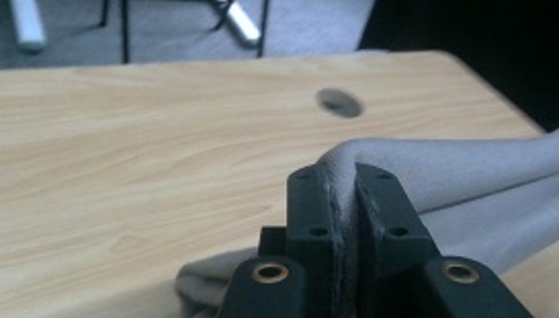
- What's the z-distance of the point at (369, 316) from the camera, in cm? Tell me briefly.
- The point at (369, 316) appears at a camera distance of 8 cm.
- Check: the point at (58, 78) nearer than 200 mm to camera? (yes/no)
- No
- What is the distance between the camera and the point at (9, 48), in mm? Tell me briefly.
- Along the camera's viewing axis, the point at (9, 48) is 1377 mm out.
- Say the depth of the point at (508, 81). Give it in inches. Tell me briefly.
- The point at (508, 81) has a depth from the camera of 43 in.
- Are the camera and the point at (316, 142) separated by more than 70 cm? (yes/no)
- No
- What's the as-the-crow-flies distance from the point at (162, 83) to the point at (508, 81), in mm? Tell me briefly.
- distance from the point at (162, 83) to the point at (508, 81) is roughly 965 mm
